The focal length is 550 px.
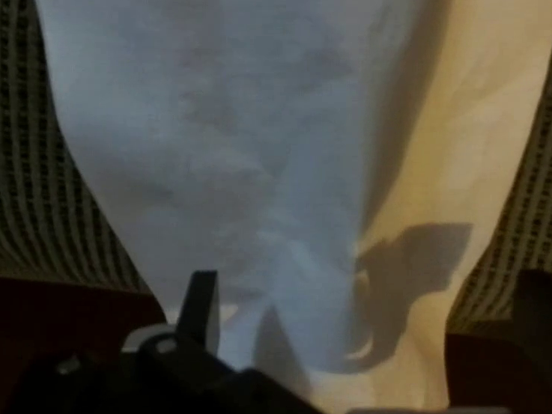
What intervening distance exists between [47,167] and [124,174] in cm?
2.7

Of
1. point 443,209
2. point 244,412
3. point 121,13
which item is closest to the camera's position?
point 244,412

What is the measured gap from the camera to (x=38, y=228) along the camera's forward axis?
7.43 inches

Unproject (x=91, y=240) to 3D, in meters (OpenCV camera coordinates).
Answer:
(-0.066, 0.012, 0.193)

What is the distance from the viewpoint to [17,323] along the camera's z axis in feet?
1.36

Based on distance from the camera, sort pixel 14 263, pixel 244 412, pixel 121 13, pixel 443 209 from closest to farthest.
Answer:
pixel 244 412, pixel 121 13, pixel 443 209, pixel 14 263

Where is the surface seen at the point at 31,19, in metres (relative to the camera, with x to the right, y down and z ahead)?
(-0.070, -0.053, 0.157)

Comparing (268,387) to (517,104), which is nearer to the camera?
(268,387)

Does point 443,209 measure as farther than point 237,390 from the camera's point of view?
Yes

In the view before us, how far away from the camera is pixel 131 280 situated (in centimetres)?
21.6

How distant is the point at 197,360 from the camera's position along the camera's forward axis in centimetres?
10.8

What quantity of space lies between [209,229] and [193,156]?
0.080 feet

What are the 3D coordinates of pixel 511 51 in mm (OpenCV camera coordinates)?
(69, -46, 165)

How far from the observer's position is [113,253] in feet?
0.65

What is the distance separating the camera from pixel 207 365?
10.6cm

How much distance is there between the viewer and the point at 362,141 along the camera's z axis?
15.5cm

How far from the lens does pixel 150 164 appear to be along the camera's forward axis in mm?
165

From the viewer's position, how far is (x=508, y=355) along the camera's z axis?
0.39 m

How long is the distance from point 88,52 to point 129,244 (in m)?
0.06

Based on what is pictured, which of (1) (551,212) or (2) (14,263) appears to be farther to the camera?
(2) (14,263)

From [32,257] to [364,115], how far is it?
0.13m

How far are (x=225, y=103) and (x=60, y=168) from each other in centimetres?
5.9

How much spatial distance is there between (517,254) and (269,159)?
3.71 inches
